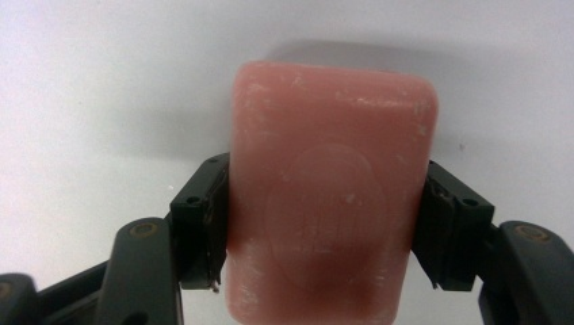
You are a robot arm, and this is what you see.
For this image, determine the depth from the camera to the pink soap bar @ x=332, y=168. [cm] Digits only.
7.2

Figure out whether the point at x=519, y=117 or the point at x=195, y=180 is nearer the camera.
point at x=195, y=180

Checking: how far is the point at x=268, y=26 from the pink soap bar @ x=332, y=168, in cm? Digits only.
5.1

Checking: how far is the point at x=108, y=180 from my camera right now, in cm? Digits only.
10.5

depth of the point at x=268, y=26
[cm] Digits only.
9.2

